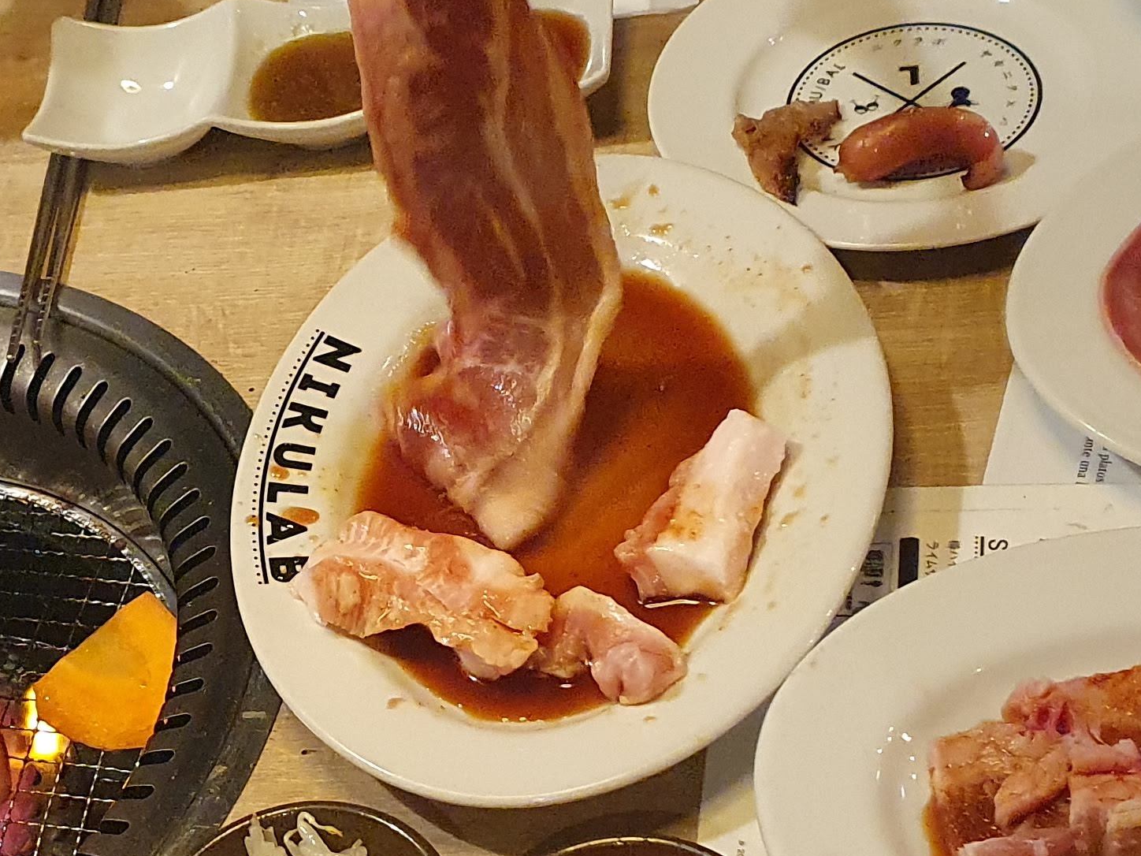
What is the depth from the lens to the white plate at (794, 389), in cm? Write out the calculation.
Opposite edges: (232, 488), (886, 488)
Physical size parallel to the image plane ≈ 19.2 cm
Apparent size = 886 - 232 = 654 px
Focal length ≈ 2390 px
Depth = focal length * physical size / apparent size = 2390 * 19.2 / 654 = 70.2 cm
